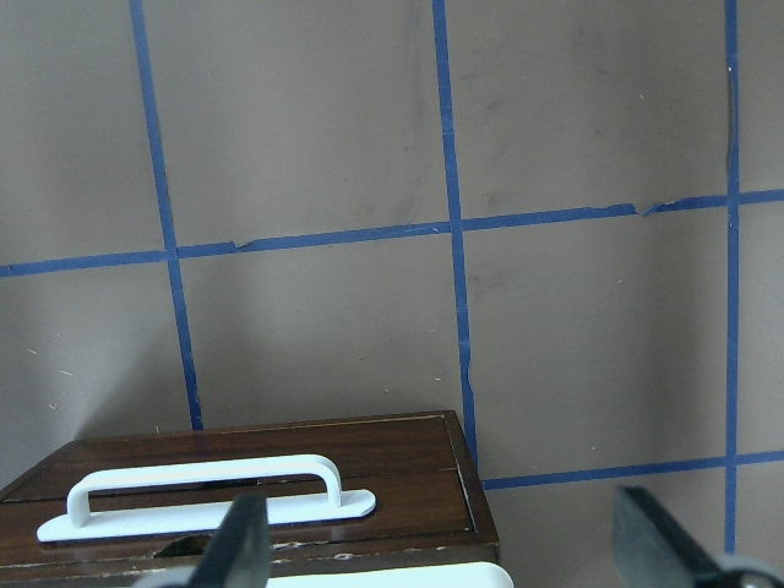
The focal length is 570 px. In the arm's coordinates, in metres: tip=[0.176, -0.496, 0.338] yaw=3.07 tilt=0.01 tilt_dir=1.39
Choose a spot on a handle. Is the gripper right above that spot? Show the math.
Handle: pixel (320, 466)
Going straight down, the gripper lands at: (410, 321)
Gap right in the picture ≈ -0.059 m
Gap up in the picture ≈ -0.062 m
Picture right, in the arm's axes = (cos(yaw), sin(yaw)) = (cos(3.07), sin(3.07)) = (-0.997, 0.072)
Picture up, in the arm's axes = (-sin(yaw), cos(yaw)) = (-0.072, -0.997)
Move = gap right · picture right + gap up · picture up = -0.059 · (-0.997, 0.072) + (-0.062) · (-0.072, -0.997) = (0.063, 0.058) m
New position = tip + move = (0.176, -0.496) + (0.063, 0.058) = (0.239, -0.438) m
Length of the move = √(0.063² + 0.058²) = 0.086 m
Lined up (within 0.02 m)? 0.086 ≥ 0.02, so no
